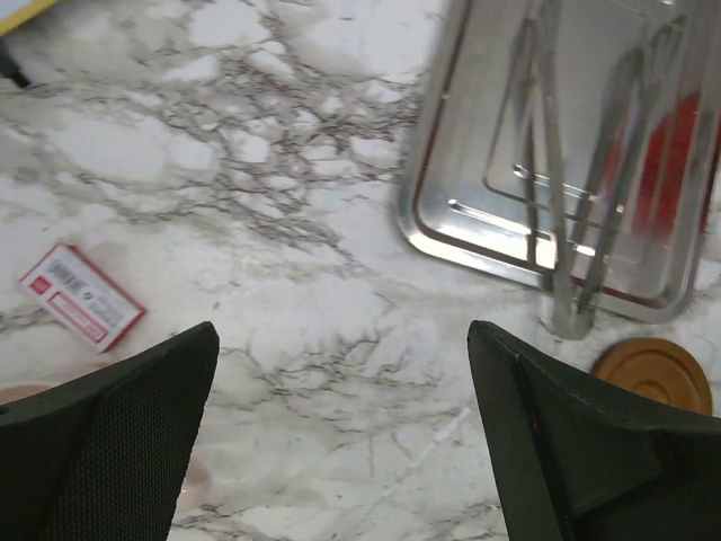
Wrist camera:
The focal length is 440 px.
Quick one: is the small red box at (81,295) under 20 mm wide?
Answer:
no
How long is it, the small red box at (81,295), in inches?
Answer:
It measures roughly 2.9 in.
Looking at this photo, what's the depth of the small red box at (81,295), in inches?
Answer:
I'd estimate 11.3 in.
